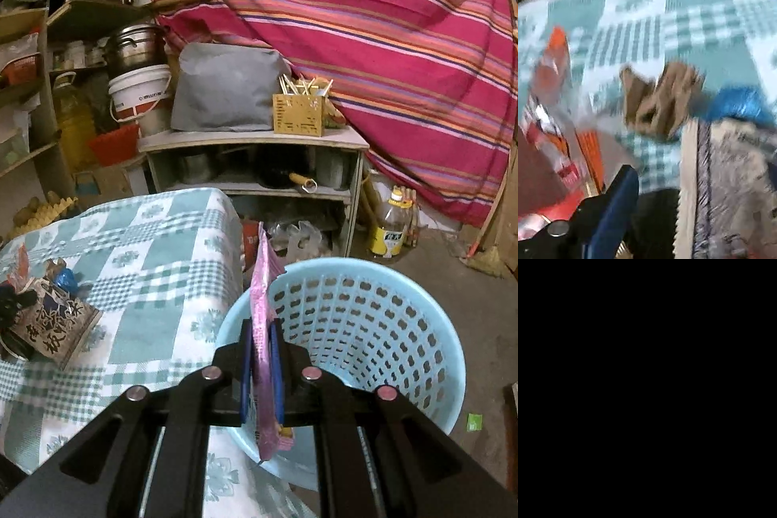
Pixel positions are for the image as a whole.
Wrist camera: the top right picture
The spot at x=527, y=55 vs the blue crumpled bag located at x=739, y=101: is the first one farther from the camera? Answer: Yes
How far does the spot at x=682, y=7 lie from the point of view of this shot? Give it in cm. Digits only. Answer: 33.0
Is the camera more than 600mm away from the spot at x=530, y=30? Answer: No
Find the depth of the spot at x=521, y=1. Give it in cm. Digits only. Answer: 74.0
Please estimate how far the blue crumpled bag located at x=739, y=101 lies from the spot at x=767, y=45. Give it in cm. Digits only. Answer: 11.8
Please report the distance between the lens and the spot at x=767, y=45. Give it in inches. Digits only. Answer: 10.4
